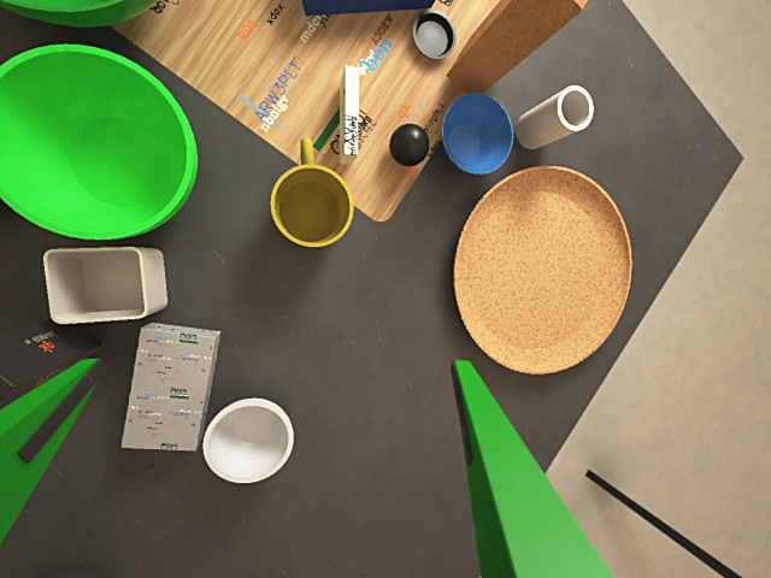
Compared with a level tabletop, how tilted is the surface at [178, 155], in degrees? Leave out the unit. 46
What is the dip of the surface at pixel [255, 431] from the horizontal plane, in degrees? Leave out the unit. 0
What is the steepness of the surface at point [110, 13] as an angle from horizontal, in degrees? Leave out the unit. 81
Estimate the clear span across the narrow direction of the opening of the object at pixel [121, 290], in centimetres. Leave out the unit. 6
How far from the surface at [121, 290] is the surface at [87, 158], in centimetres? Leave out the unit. 12
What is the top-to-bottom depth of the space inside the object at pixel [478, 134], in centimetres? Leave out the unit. 3
